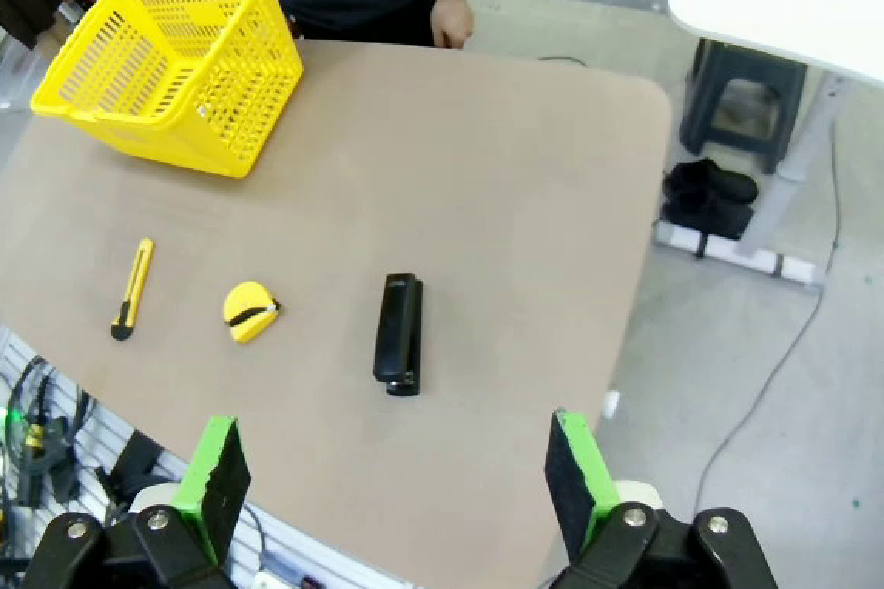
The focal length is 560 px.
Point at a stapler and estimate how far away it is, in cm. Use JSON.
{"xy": [398, 330], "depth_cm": 52.7}
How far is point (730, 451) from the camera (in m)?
1.167
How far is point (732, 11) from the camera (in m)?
0.602
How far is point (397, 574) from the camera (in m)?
0.475
